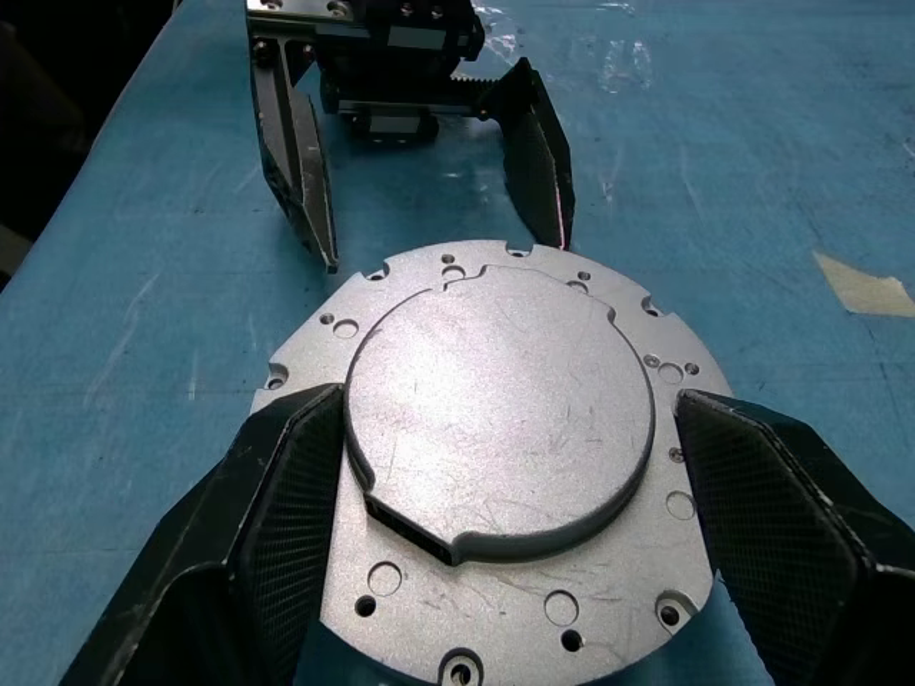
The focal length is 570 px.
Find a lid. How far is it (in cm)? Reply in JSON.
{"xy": [502, 415], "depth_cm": 9.6}
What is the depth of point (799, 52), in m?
0.306
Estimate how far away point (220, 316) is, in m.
0.174
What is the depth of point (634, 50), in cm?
29.5
